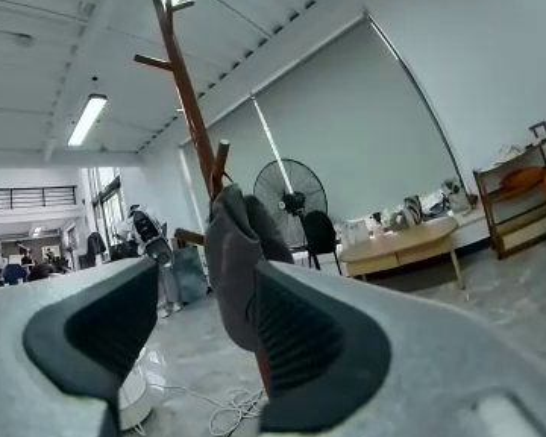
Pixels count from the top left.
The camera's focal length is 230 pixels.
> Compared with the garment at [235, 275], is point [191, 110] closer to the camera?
No
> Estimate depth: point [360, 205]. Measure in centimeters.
About 266.0 centimeters
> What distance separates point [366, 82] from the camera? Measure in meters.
About 2.243 meters
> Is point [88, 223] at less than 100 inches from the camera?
No
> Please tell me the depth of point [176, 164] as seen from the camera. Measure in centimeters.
About 359.5 centimeters
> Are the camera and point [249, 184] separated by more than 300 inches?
No
